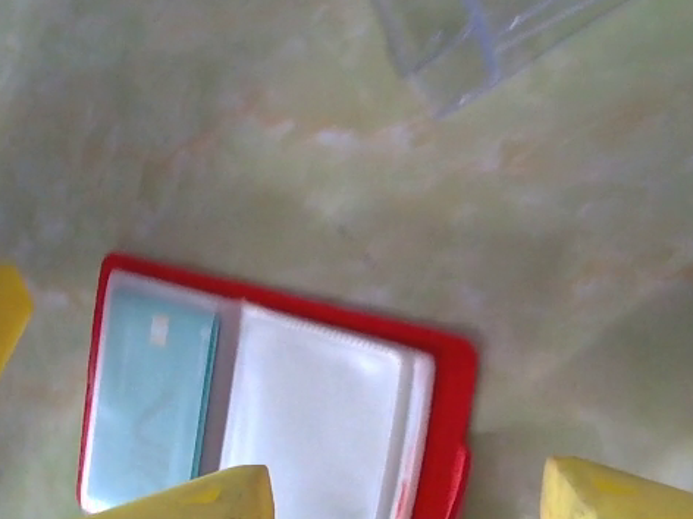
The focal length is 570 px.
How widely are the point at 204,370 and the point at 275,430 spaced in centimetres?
3.3

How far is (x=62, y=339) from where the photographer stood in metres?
0.26

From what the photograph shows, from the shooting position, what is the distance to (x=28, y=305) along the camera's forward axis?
16.3cm

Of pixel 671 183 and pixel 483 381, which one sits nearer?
pixel 671 183

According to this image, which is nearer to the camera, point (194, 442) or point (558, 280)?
point (558, 280)

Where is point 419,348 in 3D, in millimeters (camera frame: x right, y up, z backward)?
(21, -26, -166)

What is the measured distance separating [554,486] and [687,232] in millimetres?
82

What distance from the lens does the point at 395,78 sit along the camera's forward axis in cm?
17.6

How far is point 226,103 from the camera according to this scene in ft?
0.69

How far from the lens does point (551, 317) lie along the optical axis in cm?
14.9

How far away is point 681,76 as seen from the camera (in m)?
0.13

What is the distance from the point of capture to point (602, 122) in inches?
5.65

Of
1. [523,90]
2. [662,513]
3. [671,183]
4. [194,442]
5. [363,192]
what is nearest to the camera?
[662,513]

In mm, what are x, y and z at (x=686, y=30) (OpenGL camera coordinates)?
(84, 57, -134)

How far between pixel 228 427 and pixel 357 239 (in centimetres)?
7.8

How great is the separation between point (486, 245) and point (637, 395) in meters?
0.06

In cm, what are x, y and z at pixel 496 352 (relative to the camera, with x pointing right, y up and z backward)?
(4.2, -2.6, -15.6)

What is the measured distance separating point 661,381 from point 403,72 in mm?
114

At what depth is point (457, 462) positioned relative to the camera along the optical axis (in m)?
0.16

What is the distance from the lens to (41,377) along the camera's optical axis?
26.4 cm

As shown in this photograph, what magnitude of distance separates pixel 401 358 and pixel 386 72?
0.287 ft

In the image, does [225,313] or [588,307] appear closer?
[588,307]

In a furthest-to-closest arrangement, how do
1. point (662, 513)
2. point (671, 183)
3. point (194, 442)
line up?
point (194, 442)
point (671, 183)
point (662, 513)
